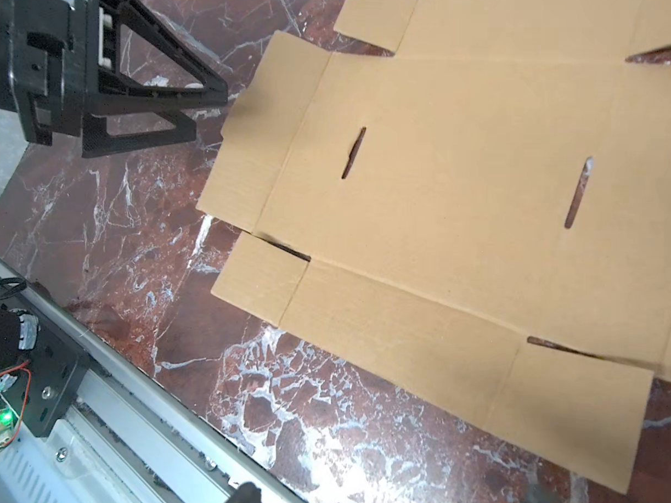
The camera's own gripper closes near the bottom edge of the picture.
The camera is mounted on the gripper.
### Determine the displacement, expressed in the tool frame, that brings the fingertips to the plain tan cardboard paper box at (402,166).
0.013 metres right, 0.045 metres up, 0.188 metres forward

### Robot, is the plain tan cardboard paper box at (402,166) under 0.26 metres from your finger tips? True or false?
True

